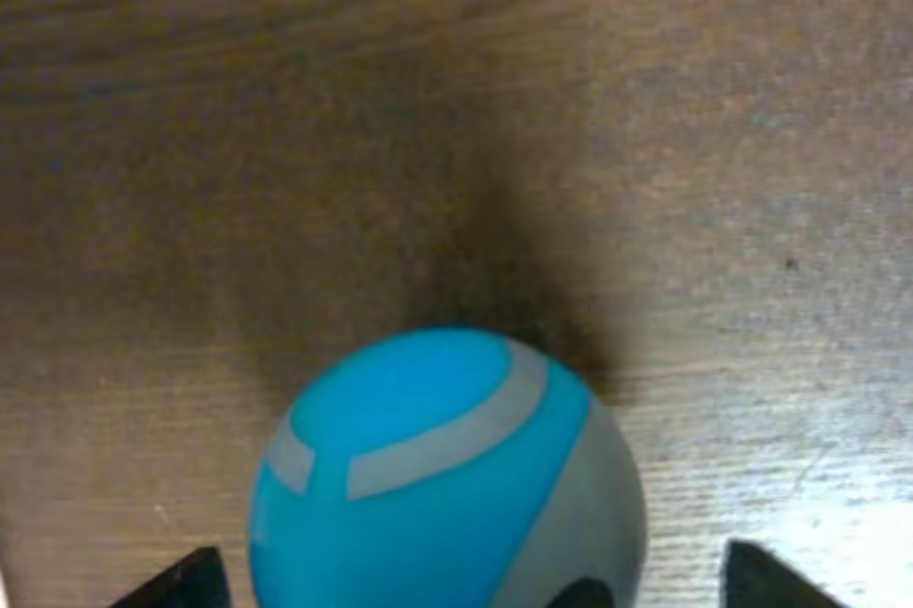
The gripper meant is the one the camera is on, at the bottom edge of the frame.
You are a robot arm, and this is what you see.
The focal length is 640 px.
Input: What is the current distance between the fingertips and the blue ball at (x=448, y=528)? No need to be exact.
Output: I'd put it at 3 centimetres.
